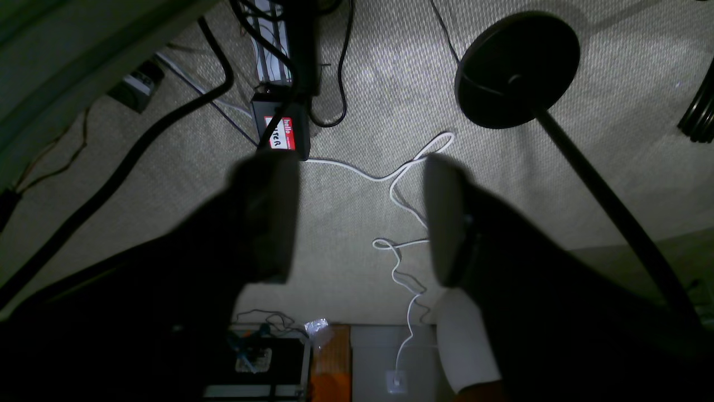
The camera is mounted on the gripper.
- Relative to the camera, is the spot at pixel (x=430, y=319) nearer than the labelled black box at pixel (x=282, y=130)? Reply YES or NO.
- NO
